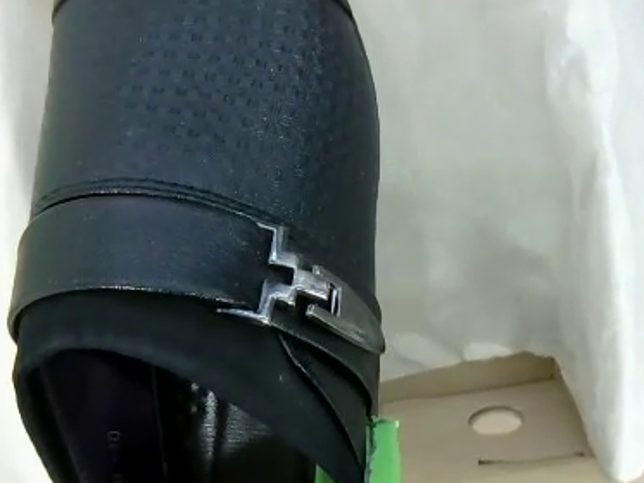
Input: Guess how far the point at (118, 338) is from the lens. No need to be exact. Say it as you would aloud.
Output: Ten centimetres
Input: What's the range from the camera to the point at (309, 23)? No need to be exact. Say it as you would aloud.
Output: Fourteen centimetres
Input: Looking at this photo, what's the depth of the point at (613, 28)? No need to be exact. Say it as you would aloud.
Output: Nineteen centimetres
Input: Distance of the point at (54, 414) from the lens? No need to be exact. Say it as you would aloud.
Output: Twelve centimetres
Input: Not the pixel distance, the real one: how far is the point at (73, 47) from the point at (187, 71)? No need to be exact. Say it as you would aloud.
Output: Three centimetres
